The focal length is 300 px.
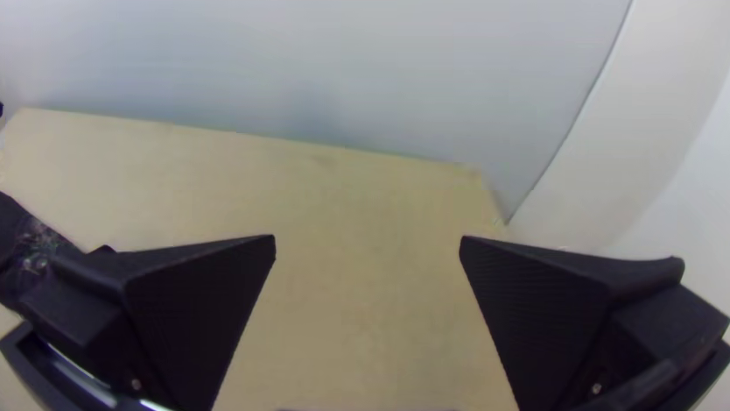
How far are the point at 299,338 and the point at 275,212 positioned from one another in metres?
0.18

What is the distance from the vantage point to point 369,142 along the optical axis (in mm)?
612

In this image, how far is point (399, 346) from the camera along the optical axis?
31.5cm

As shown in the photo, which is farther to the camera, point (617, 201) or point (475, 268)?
point (617, 201)

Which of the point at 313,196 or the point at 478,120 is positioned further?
the point at 478,120

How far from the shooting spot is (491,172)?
0.71 metres

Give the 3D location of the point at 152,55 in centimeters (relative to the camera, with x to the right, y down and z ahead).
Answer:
(-40.6, -26.5, 40.9)

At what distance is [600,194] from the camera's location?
86.0 cm

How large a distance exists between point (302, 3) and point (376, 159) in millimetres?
302

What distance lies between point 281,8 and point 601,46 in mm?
683

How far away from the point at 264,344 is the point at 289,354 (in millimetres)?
27

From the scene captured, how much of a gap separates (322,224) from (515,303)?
0.35 meters

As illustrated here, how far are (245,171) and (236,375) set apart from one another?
0.991 ft

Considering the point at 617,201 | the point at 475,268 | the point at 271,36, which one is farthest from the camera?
the point at 617,201

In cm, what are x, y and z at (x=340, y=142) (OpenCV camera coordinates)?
(-5.0, -12.8, 60.5)

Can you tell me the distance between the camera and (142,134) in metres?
0.43

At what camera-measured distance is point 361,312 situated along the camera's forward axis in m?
0.34

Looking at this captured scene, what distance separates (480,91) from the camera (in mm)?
542

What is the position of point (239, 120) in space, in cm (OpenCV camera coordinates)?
(-24.9, -16.2, 54.1)

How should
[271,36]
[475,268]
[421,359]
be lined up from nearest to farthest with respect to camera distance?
[475,268] < [421,359] < [271,36]

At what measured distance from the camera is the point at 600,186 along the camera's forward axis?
0.82m

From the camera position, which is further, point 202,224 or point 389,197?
point 389,197

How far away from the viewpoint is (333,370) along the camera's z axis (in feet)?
0.93
